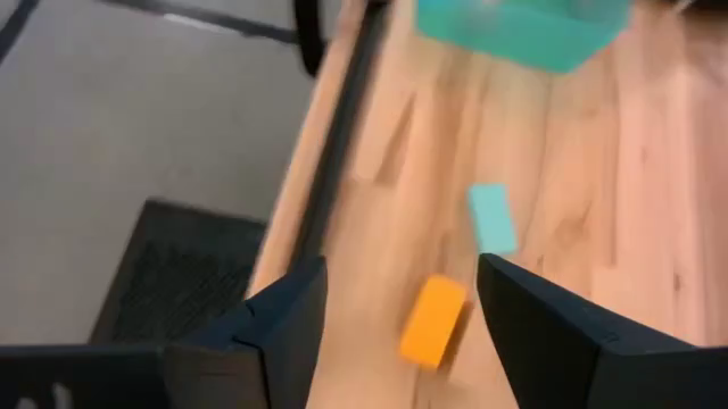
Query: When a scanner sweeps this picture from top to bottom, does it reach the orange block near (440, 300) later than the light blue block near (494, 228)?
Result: yes
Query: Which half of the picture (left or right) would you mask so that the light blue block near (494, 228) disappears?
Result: right
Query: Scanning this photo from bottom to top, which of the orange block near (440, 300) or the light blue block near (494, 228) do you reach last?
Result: the light blue block
